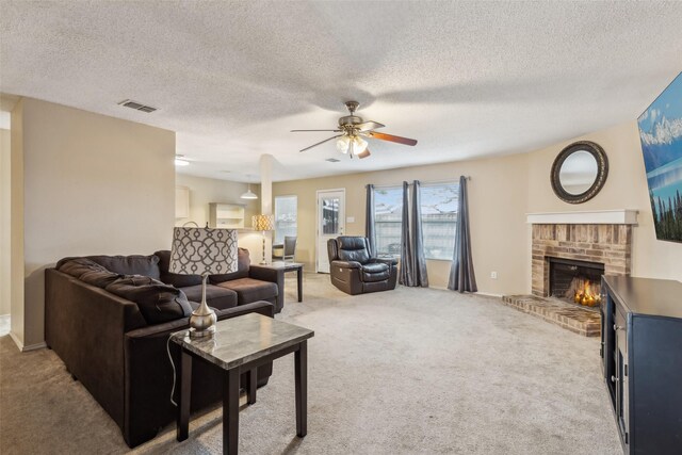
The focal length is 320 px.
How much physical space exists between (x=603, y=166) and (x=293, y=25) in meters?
3.95

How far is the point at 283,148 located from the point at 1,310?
402 cm

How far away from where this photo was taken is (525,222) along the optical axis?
5027mm

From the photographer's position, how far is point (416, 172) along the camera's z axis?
6246 millimetres

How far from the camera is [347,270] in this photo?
5391mm

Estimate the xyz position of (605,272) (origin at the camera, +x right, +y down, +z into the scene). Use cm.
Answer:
(313, 53, 373)

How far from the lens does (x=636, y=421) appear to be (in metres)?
1.51

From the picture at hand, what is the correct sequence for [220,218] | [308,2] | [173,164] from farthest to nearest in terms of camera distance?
[220,218] > [173,164] > [308,2]

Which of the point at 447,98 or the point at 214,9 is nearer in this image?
the point at 214,9

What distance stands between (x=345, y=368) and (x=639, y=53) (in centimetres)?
307

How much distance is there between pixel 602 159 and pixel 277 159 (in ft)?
15.3

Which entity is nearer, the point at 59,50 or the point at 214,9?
the point at 214,9

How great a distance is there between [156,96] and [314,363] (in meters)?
2.80

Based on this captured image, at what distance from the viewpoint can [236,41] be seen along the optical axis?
6.63 feet

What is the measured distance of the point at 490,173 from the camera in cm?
539

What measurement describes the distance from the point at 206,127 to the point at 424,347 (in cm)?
349

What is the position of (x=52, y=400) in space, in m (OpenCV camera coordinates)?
(-1.90, 1.14, 2.08)

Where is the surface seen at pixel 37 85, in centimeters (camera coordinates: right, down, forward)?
(-258, -121, 269)

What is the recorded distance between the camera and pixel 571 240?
419cm

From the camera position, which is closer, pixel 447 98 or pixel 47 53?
pixel 47 53

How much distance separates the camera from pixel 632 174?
348 cm

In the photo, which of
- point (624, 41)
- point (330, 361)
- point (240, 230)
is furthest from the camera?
point (240, 230)

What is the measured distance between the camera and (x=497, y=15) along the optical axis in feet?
5.75
